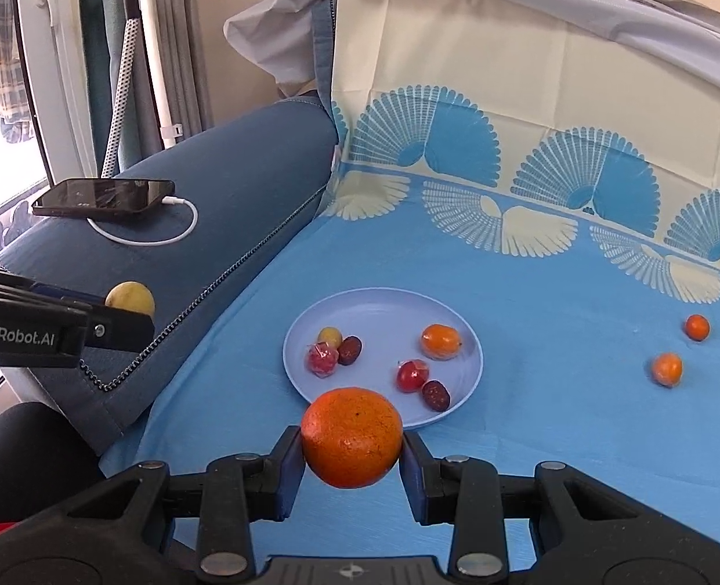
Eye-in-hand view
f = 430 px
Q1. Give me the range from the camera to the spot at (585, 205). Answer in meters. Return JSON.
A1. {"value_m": 0.676}

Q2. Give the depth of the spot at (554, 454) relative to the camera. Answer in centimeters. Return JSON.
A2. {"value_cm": 34.6}

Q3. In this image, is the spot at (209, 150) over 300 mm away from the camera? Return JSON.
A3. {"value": true}

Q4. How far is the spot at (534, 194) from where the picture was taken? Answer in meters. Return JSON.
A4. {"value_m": 0.701}

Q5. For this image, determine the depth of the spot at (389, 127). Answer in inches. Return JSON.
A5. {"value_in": 28.6}

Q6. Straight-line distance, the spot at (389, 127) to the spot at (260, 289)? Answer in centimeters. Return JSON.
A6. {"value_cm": 38.9}

